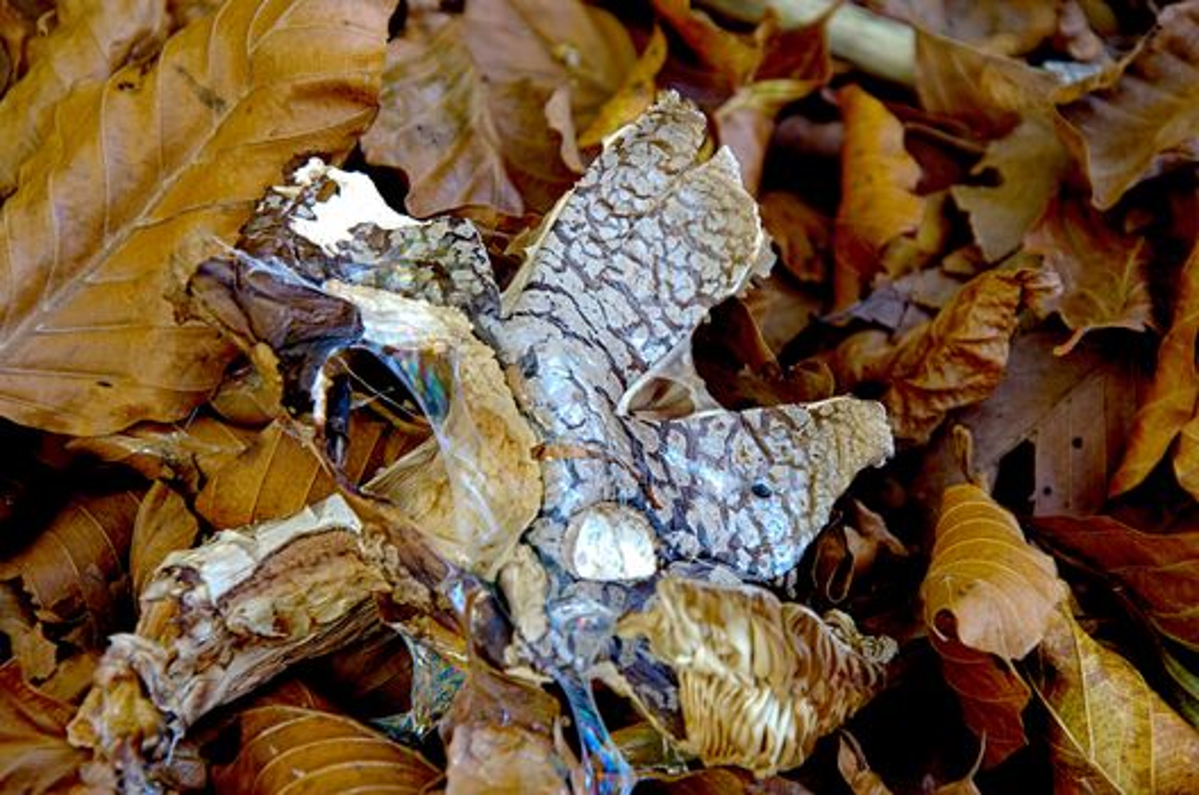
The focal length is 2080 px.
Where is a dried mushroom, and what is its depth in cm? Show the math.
Location: (757, 671)
Edges: (621, 623), (861, 705)
Apparent size = sqrt((861 - 621)^2 + (705 - 623)^2) = 254 px
True size ≈ 4.4 cm
Depth = focal length * true size / apparent size = 2080 * 4.4 / 254 = 36.0 cm
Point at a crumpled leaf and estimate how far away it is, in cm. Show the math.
Location: (986, 612)
Edges: (977, 487), (998, 762)
Apparent size = sqrt((998 - 977)^2 + (762 - 487)^2) = 276 px
True size ≈ 5.6 cm
Depth = focal length * true size / apparent size = 2080 * 5.6 / 276 = 42.2 cm
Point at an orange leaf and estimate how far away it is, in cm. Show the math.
Location: (870, 191)
Edges: (857, 298), (877, 101)
Apparent size = sqrt((877 - 857)^2 + (298 - 101)^2) = 198 px
True size ≈ 5.1 cm
Depth = focal length * true size / apparent size = 2080 * 5.1 / 198 = 53.6 cm
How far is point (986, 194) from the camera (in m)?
0.538
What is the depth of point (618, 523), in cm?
37.9
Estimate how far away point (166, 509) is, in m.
0.435
